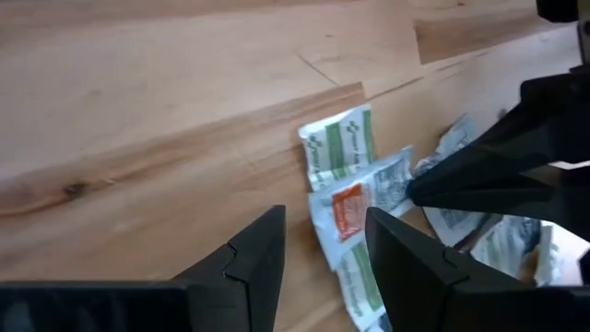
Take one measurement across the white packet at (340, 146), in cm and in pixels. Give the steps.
Actual size ≈ 2.4 cm
Opposite edges: (330, 117), (350, 174)
Size in the image = √((350 − 330)² + (174 − 117)²) = 60 px
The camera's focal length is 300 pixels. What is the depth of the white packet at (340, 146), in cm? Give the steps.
Depth = focal length × actual size / size in the image = 300 × 2.4 / 60 = 12.0 cm
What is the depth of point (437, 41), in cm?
14.3
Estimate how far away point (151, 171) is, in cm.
8.5
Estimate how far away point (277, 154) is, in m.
0.105
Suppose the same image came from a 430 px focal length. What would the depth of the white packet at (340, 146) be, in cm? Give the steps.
Depth = focal length × actual size / size in the image = 430 × 2.4 / 60 = 17.2 cm
